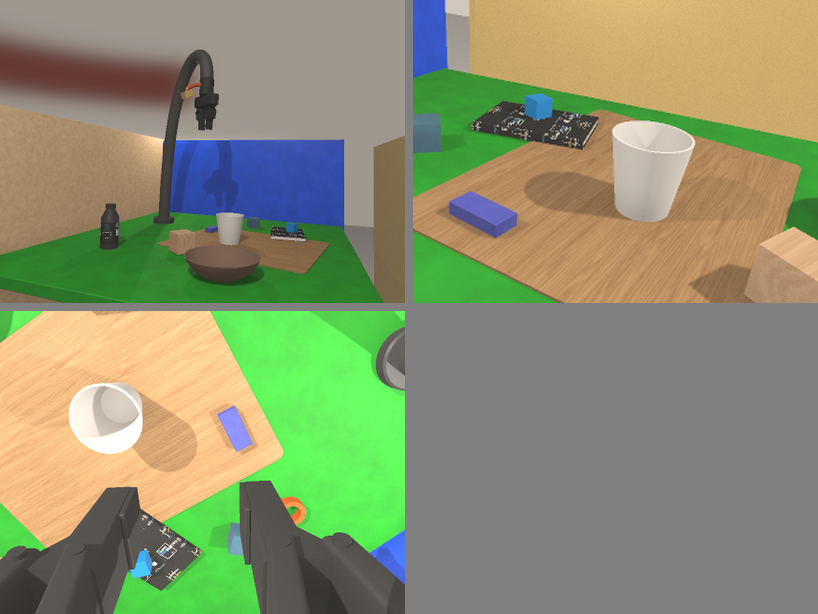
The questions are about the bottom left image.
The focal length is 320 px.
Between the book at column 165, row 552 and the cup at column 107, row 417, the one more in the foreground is the cup.
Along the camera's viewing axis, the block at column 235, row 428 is 0.486 m out.
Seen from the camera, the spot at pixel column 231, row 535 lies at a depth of 0.560 m.
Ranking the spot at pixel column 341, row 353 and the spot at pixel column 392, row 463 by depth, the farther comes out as the spot at pixel column 392, row 463.
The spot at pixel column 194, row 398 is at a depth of 0.483 m.
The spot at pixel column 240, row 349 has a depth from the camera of 0.459 m.
